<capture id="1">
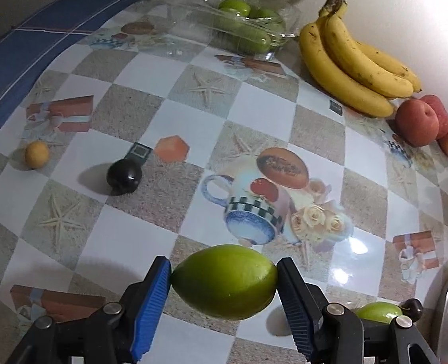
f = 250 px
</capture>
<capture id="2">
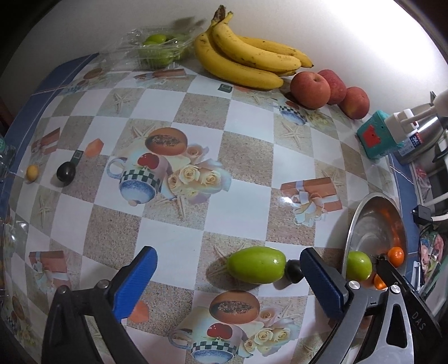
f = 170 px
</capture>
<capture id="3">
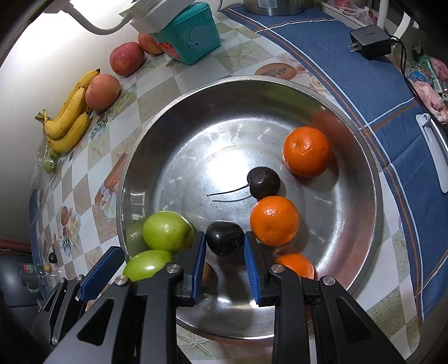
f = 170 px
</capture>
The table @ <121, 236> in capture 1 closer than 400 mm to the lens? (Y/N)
Y.
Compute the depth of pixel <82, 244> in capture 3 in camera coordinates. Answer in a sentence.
The range from the camera to pixel <82, 244> in capture 3 is 209 mm.
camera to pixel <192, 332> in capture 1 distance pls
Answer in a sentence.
Pixel <192, 332> in capture 1 appears at a camera distance of 151 mm.
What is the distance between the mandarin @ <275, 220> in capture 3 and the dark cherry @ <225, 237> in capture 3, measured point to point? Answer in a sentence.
The 3D distance between the mandarin @ <275, 220> in capture 3 and the dark cherry @ <225, 237> in capture 3 comes to 35 mm.
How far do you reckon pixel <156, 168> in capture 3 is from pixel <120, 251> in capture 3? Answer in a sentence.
The actual distance between pixel <156, 168> in capture 3 and pixel <120, 251> in capture 3 is close to 91 mm.
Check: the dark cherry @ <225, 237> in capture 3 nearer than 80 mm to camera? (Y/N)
N.
